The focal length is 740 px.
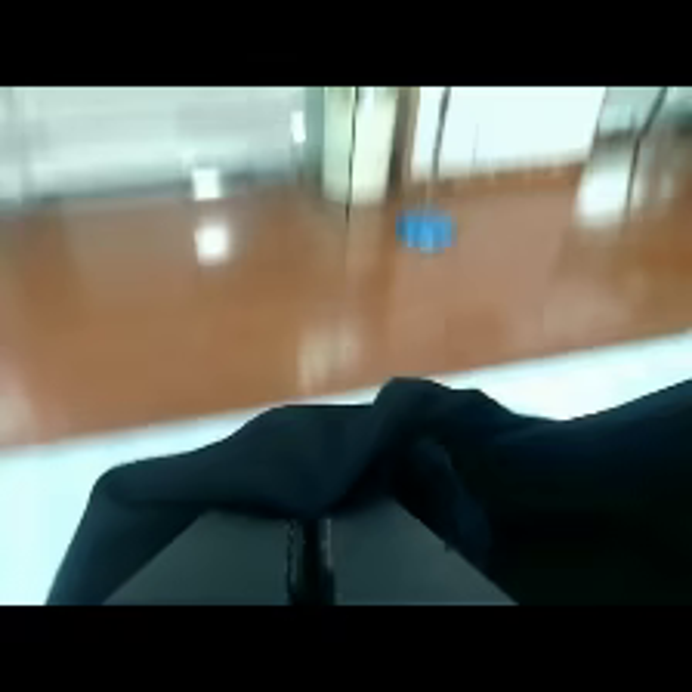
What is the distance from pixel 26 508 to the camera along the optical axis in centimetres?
82.5

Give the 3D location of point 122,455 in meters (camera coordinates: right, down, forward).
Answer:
(-0.241, 0.117, 0.891)

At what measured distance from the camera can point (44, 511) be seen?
823 millimetres

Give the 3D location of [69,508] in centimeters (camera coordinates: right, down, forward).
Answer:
(-28.2, 16.8, 82.8)

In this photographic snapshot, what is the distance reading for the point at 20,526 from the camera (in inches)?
31.72

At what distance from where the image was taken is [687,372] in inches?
41.82

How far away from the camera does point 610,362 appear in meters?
1.071

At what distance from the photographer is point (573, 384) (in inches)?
40.57

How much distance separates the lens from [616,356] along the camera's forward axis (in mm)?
1081

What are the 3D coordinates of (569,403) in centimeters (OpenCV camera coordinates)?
(33.4, 6.1, 100.2)

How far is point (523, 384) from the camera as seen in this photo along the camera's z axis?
1.027 meters

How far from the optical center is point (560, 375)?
104.4 centimetres
